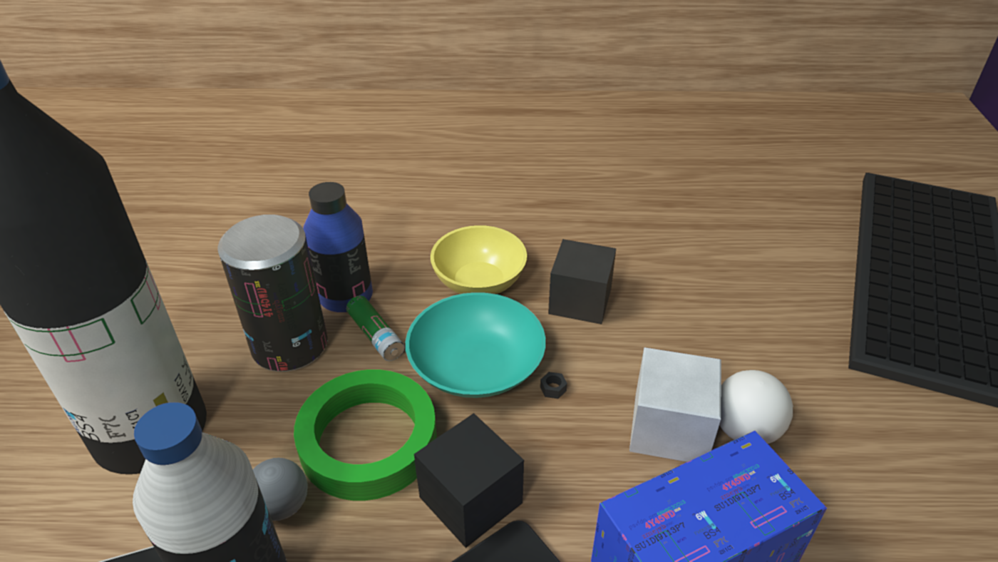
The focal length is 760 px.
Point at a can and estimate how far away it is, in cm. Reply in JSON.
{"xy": [274, 291], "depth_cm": 58.3}
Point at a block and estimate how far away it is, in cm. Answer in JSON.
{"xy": [470, 478], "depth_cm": 50.6}
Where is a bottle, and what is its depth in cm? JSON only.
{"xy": [199, 493], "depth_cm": 39.9}
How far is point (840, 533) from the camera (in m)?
0.534
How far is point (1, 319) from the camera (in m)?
0.695
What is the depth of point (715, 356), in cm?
65.9
